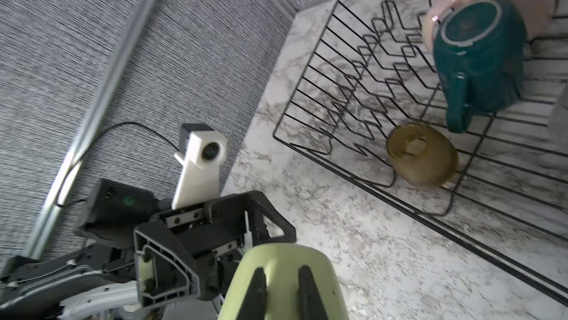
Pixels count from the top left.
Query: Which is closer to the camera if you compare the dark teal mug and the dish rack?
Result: the dark teal mug
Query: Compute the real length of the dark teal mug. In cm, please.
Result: approximately 12.0 centimetres
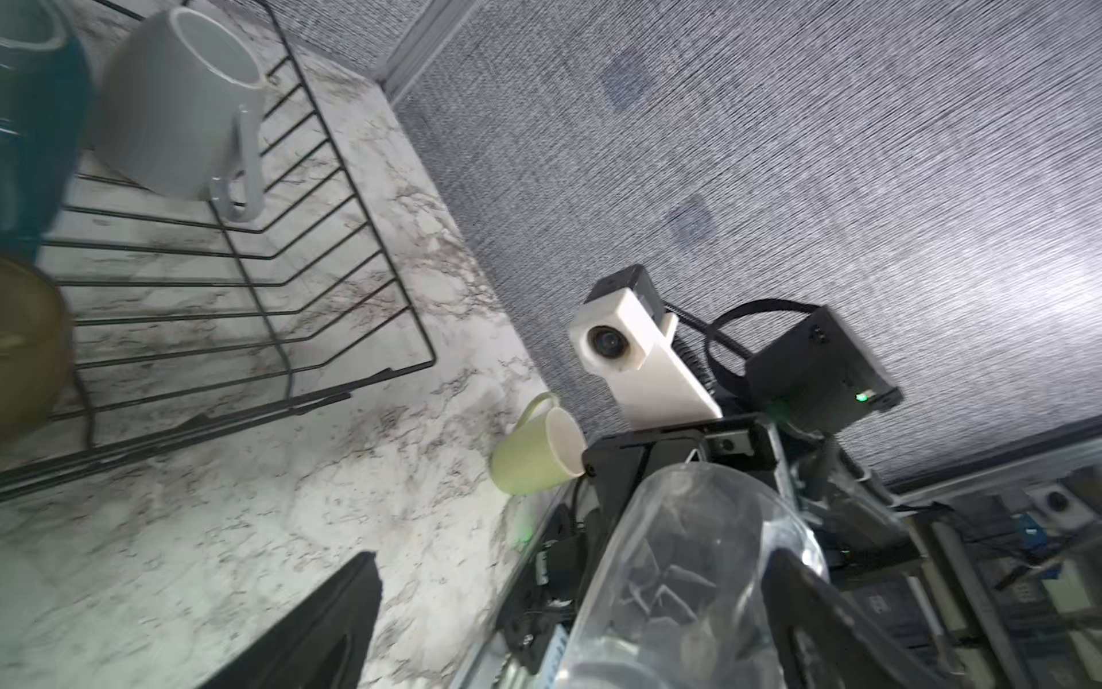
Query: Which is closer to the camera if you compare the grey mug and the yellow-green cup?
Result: the grey mug
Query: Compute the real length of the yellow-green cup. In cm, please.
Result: approximately 12.4 centimetres
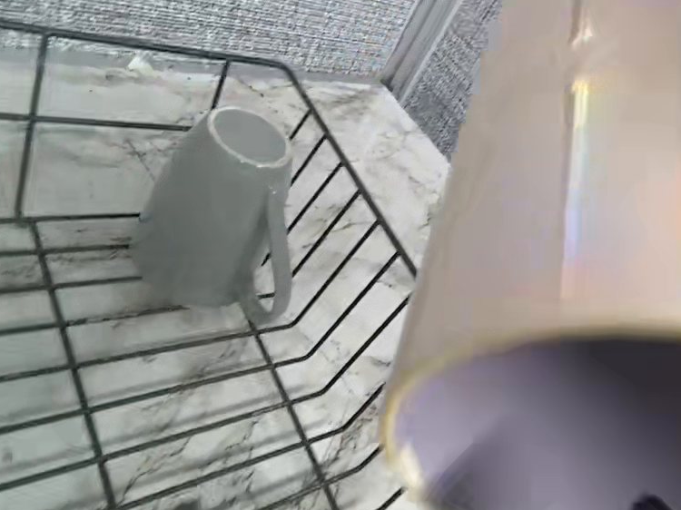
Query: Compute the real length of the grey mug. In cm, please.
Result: approximately 11.9 centimetres
